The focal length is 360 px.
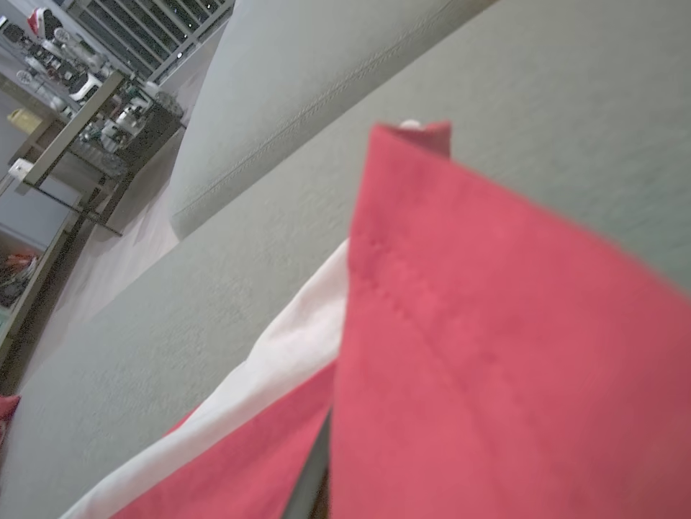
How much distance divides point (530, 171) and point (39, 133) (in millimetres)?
2926

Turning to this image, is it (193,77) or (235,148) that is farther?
(193,77)

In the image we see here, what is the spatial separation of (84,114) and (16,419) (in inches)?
66.20

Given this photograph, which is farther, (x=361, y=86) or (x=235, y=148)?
(x=235, y=148)

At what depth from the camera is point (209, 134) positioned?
21.49 inches

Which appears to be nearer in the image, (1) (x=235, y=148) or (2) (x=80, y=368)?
(2) (x=80, y=368)

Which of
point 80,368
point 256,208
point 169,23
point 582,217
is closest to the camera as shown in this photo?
point 582,217

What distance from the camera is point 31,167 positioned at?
5.720ft

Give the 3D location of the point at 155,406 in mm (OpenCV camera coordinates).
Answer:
(-109, 86, 220)

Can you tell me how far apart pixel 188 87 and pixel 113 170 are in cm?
96.1

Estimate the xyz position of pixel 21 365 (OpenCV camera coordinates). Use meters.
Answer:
(-1.572, 0.514, 1.866)

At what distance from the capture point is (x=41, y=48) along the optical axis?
6.582ft

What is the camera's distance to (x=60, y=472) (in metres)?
0.259

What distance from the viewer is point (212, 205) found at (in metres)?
0.514

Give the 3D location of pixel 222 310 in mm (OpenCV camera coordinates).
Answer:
(-74, 31, 227)

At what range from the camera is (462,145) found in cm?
16.8

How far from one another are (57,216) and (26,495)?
7.776 ft

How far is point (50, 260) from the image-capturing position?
2.117 metres

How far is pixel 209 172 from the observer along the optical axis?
0.509 metres

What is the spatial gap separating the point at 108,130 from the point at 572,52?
108.47 inches

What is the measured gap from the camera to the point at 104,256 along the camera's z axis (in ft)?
6.236

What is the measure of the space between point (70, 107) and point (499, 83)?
2.737 metres

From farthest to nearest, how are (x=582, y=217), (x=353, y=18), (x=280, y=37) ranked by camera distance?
(x=280, y=37), (x=353, y=18), (x=582, y=217)
